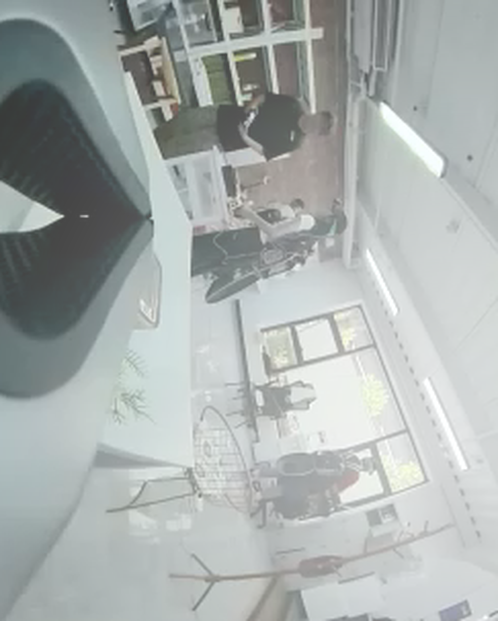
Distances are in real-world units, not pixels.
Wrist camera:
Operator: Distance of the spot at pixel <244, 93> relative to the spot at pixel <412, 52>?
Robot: approx. 2.06 meters
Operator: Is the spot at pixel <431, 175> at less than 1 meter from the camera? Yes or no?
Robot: no
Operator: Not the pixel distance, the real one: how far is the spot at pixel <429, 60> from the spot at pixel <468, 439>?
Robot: approx. 4.64 meters
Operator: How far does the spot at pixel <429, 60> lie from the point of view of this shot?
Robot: approx. 2.04 meters
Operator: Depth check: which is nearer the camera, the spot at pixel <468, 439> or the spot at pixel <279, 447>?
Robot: the spot at pixel <468, 439>
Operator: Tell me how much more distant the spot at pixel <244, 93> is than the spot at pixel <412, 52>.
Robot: approx. 0.94 meters
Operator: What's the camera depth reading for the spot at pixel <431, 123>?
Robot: approx. 2.47 meters
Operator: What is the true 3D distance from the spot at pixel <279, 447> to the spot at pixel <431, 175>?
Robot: approx. 4.49 meters
